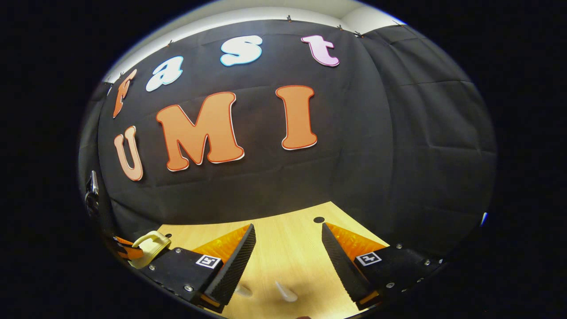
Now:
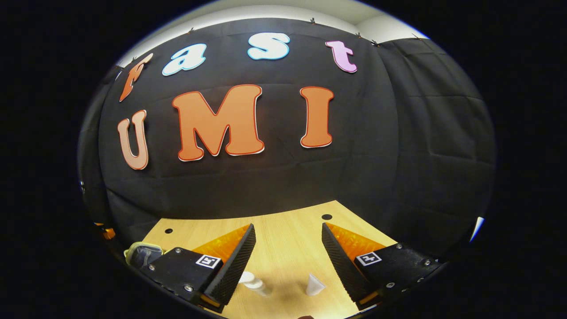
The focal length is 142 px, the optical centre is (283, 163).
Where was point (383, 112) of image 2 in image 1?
[373, 104]
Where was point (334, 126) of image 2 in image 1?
[319, 124]
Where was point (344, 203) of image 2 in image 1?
[339, 204]
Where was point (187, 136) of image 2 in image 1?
[172, 148]
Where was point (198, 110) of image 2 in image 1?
[179, 123]
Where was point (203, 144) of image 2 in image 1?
[187, 154]
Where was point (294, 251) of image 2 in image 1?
[281, 256]
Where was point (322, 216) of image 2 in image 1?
[314, 219]
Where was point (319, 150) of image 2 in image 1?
[304, 151]
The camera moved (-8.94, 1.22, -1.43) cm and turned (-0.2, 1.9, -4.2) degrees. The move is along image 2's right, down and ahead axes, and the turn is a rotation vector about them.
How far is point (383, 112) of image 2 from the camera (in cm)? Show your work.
Same point in image 1: (373, 104)
Lens distortion: too large to triangulate
Estimated depth ≈ 61.4 cm
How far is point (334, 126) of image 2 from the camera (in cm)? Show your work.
Same point in image 1: (319, 124)
Lens distortion: too large to triangulate
Estimated depth ≈ 61.6 cm
